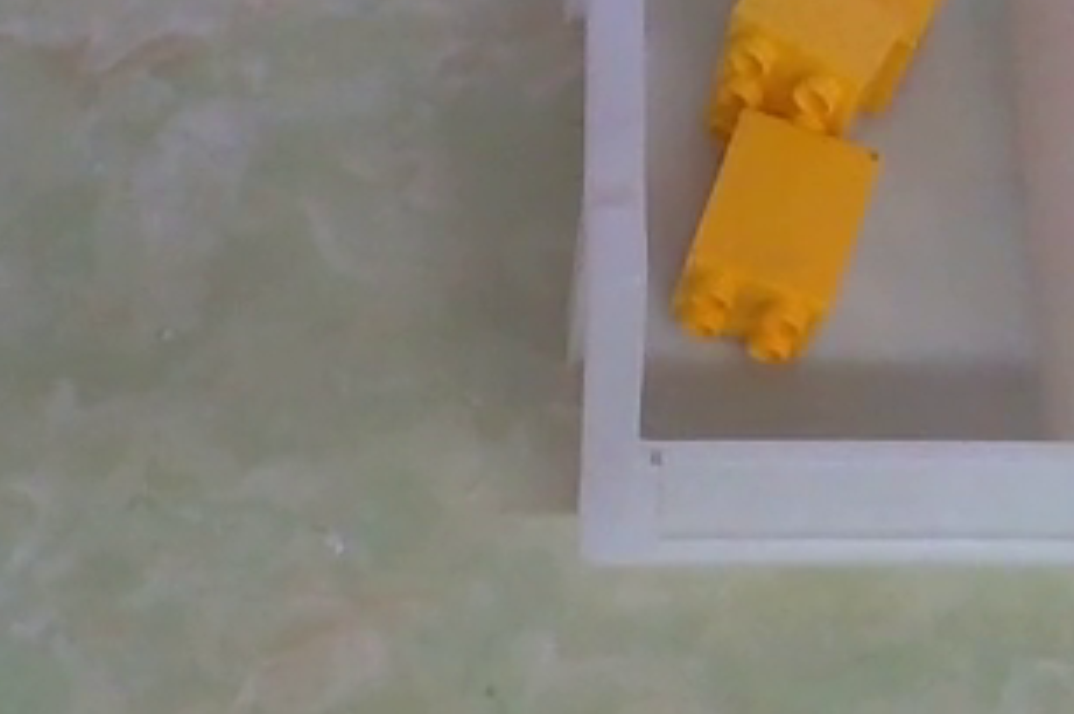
Question: Along whichever side is longest, how long is the yellow brick seen at x=788, y=201?
Answer: Best guess, 0.046 m.

Question: The yellow brick seen at x=788, y=201 — how wide is it in reality?
Answer: It's about 0.031 m across.

Question: For this image, determine the depth of the yellow brick seen at x=788, y=201.
Answer: Depth: 0.292 m.

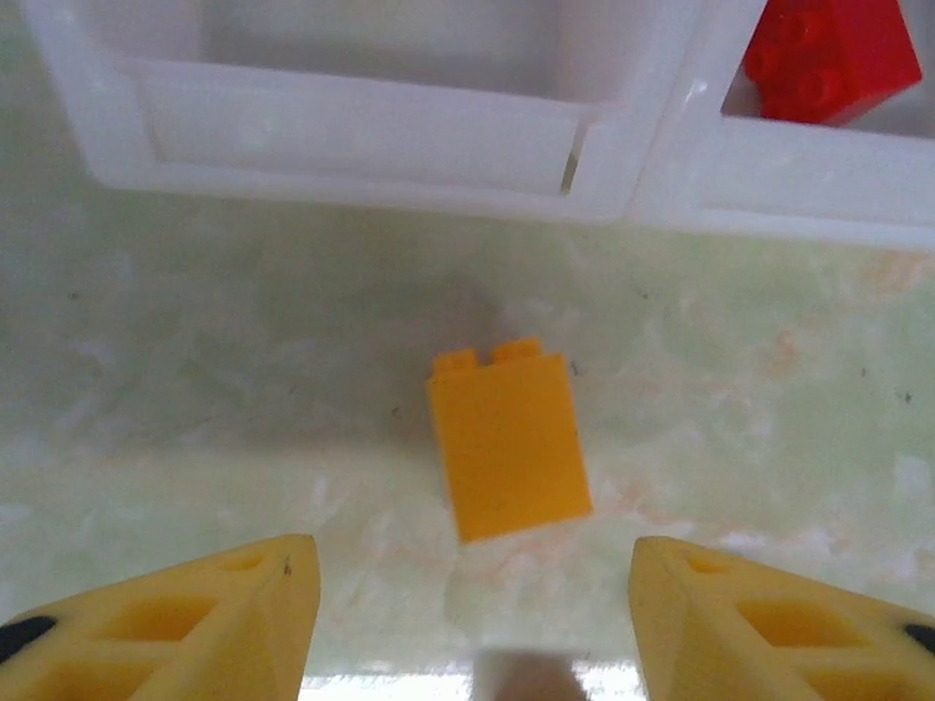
Question: The orange-yellow brick seen at x=504, y=412 — how wide is it in reality?
Answer: It's about 0.031 m across.

Question: For this image, determine the depth of the orange-yellow brick seen at x=504, y=412.
Answer: Depth: 0.130 m.

